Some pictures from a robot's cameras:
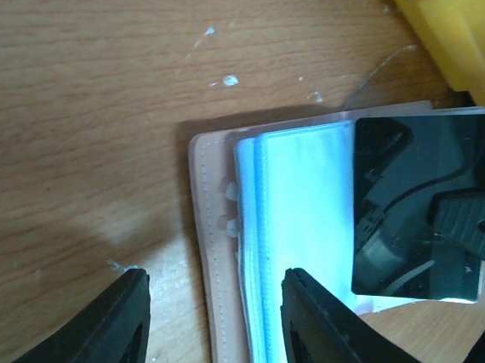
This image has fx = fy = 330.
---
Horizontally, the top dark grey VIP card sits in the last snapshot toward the right.
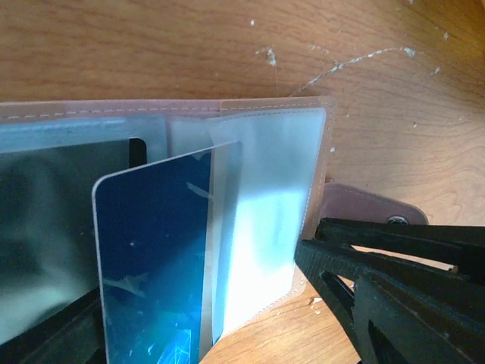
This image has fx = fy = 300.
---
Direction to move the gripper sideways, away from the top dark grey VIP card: right.
